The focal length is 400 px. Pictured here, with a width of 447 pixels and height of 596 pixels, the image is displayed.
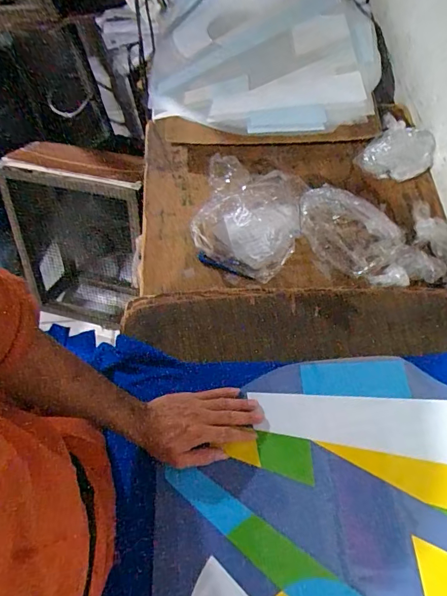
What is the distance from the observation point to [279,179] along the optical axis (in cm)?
68.5

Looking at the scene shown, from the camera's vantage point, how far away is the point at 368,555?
0.51m

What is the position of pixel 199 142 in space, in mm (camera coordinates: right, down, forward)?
(-51, -332, 836)

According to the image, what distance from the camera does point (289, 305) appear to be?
2.253ft

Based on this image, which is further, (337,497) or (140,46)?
(140,46)

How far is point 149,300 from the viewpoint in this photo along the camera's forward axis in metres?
0.70

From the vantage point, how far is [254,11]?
3.229ft

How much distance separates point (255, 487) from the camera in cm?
55.3

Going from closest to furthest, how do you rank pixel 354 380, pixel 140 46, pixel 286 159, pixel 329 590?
pixel 329 590, pixel 354 380, pixel 286 159, pixel 140 46

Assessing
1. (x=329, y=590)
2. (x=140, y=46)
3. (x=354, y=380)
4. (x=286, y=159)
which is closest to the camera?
(x=329, y=590)

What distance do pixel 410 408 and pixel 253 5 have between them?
3.330 ft

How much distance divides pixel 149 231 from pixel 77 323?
2.757 ft

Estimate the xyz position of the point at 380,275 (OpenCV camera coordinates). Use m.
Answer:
(0.276, -0.040, 0.699)

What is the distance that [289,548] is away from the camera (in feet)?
1.72

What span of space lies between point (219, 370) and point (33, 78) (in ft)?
4.60

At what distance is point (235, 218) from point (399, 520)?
55.5cm

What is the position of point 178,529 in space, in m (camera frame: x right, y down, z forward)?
(-0.059, 0.303, 0.536)

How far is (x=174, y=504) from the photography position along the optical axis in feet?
1.78

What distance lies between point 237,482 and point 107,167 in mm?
1002

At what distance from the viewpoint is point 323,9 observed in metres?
0.98

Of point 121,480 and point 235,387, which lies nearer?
point 121,480

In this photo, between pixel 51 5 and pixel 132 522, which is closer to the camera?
pixel 132 522

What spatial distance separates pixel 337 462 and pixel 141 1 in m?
1.19
